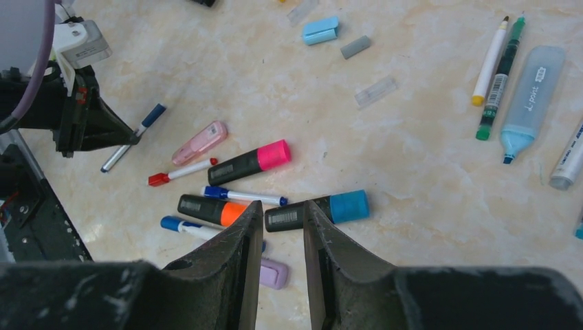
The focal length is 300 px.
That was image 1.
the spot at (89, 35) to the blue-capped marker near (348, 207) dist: 30.7 centimetres
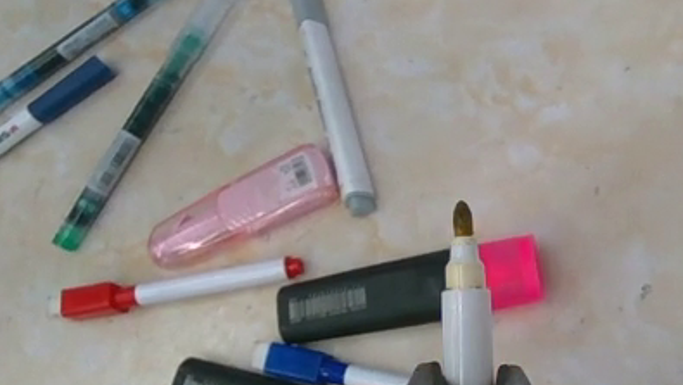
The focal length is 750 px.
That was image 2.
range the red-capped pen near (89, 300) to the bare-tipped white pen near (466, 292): 24.0 centimetres
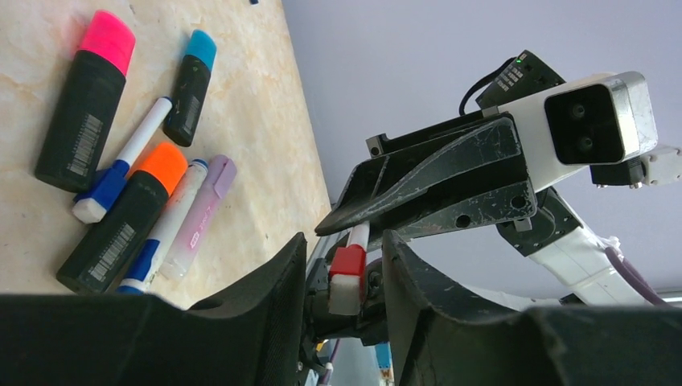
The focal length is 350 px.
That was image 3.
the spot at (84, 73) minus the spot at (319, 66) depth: -47.4 centimetres
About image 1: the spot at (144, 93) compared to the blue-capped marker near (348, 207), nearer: The blue-capped marker near (348, 207)
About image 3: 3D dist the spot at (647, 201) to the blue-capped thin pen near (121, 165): 81.7 centimetres
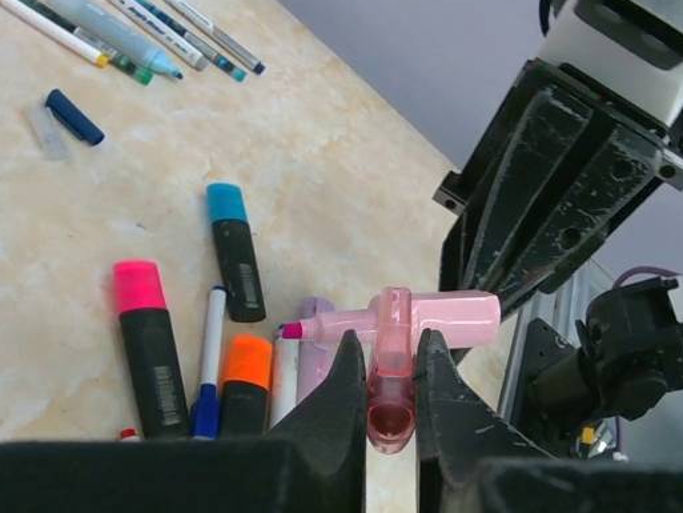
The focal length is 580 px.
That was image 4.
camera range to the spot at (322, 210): 49.7 centimetres
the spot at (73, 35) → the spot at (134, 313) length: 23.2 centimetres
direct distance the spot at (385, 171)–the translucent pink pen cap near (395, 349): 45.8 centimetres
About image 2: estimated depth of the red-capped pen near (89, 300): 33.5 centimetres
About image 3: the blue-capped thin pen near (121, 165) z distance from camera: 19.7 centimetres
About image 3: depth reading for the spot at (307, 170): 56.5 centimetres
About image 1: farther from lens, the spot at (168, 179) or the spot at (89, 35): The spot at (168, 179)
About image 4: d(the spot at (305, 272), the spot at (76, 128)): 18.1 centimetres
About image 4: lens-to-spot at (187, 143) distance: 45.2 centimetres
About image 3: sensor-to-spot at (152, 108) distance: 23.6 centimetres
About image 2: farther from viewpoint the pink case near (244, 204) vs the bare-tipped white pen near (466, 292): The pink case
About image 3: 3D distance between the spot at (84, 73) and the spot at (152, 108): 5.6 centimetres
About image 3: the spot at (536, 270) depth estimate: 72.8 centimetres
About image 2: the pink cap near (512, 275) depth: 26.7 centimetres
